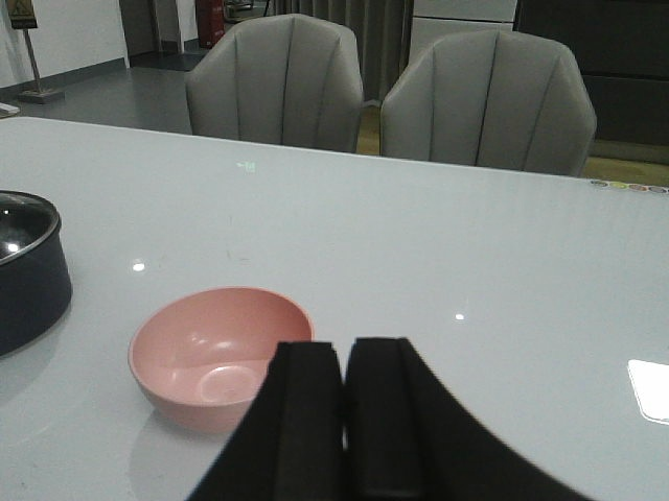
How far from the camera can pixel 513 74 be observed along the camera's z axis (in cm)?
121.0

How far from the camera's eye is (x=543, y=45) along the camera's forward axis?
119.2cm

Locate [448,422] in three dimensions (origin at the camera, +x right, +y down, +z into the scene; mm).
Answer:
(19, 29, 82)

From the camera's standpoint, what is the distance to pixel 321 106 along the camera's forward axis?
1340 mm

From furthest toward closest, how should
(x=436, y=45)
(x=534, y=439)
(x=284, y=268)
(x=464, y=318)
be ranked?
(x=436, y=45) > (x=284, y=268) > (x=464, y=318) > (x=534, y=439)

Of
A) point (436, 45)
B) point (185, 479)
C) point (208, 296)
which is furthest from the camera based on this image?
point (436, 45)

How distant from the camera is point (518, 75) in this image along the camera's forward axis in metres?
1.204

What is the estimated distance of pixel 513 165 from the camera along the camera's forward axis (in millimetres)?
1240

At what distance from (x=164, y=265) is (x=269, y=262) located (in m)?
0.117

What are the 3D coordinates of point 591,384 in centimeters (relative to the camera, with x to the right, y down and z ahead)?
(21.8, 12.3, 43.5)

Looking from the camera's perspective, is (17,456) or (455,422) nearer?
(455,422)

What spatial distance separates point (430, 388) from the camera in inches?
3.65

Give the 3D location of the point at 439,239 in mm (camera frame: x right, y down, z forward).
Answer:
(137, 1, 652)

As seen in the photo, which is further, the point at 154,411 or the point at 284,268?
the point at 284,268

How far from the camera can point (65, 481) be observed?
0.344 m

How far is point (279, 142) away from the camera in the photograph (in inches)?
56.72

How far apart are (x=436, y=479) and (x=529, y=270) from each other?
0.558 meters

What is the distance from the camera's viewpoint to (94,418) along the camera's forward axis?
0.392 metres

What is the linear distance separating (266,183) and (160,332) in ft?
1.383

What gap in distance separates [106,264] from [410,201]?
41.2cm

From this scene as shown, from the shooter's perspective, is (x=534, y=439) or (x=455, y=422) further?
(x=534, y=439)

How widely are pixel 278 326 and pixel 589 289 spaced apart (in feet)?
1.133

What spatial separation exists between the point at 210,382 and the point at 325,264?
21.4cm
